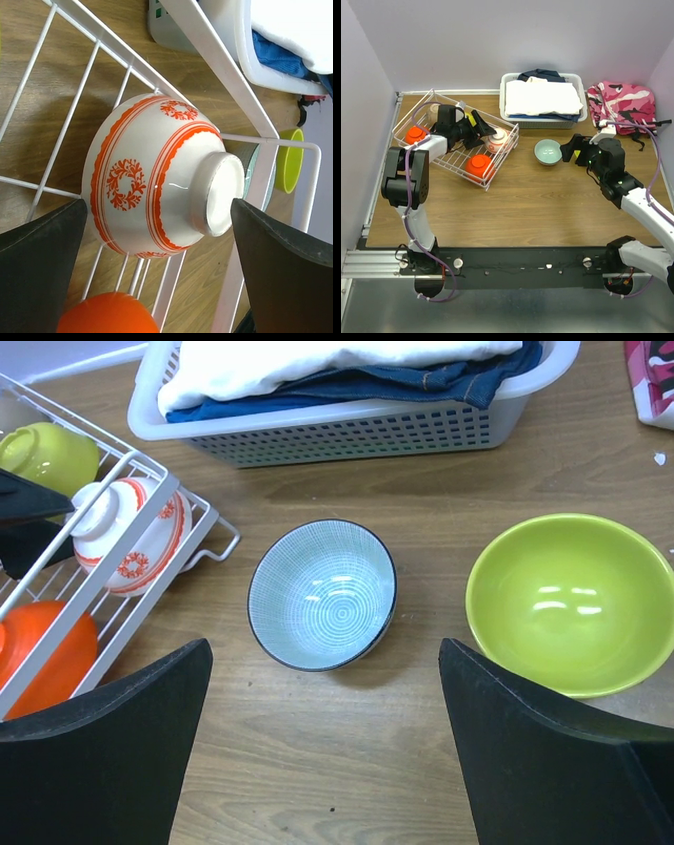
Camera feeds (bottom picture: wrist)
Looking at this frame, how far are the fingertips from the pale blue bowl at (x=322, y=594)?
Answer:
18.0cm
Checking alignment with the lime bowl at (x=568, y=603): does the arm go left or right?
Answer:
Right
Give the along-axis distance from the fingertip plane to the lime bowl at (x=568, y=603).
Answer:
8.6cm
